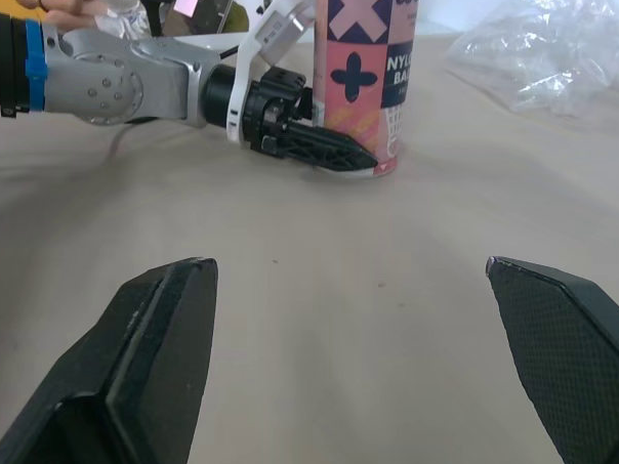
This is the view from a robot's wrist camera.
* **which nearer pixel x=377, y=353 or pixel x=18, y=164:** pixel x=377, y=353
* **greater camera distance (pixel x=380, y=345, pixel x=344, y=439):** pixel x=380, y=345
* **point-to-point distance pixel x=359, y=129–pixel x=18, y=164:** 25.6 centimeters
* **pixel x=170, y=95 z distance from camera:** 30.3 centimeters
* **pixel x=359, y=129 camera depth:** 28.5 centimeters
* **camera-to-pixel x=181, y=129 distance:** 36.0 centimeters
